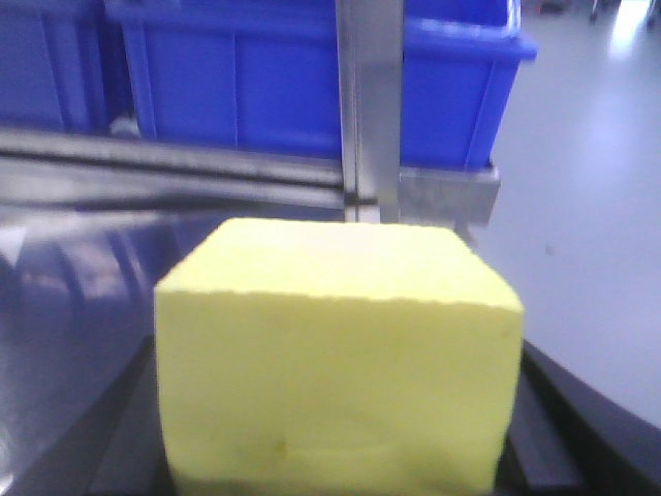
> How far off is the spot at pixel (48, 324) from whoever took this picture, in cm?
about 44.1 cm
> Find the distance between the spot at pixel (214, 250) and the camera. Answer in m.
about 0.092 m
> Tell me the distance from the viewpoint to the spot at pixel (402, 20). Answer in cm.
about 48.2 cm
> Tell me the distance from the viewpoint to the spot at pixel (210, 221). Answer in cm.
about 57.5 cm
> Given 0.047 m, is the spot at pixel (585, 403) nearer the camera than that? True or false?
false
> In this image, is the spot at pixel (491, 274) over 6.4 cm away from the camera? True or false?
true
